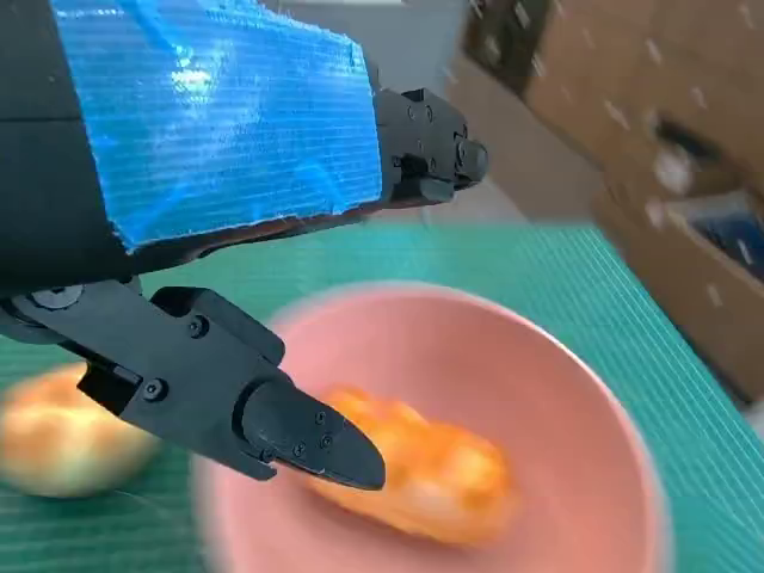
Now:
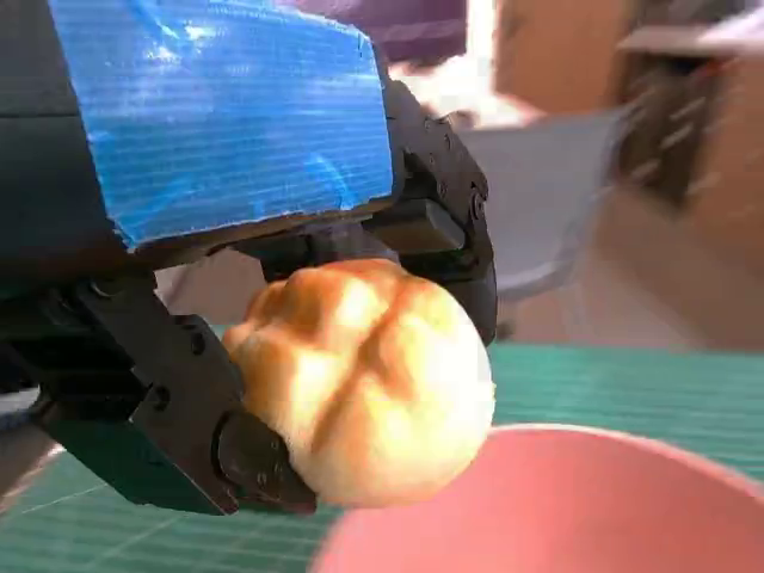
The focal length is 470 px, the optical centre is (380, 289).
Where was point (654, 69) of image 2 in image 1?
out of view
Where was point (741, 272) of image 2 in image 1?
[563, 151]
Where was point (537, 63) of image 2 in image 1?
out of view
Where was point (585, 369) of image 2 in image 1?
[432, 244]
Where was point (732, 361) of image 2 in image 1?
[537, 231]
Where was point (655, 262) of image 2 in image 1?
[498, 141]
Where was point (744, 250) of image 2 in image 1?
[567, 131]
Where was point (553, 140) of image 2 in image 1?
[409, 23]
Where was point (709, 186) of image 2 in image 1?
[545, 69]
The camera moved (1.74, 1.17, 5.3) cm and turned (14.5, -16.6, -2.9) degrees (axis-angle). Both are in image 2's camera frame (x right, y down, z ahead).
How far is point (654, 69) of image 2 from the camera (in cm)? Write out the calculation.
Same point in image 1: out of view, so can't triangulate
Depth by eye ~ 250.7 cm
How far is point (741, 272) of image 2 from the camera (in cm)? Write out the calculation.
Same point in image 1: (563, 151)
Lens distortion: small
Corrected for the turn = (563, 151) rotated by (-14.5, 16.6, 2.9) degrees = (738, 276)
Parallax in y = 276 - 272 = 4 px, too small to triangulate
Depth by eye ~ 183.0 cm
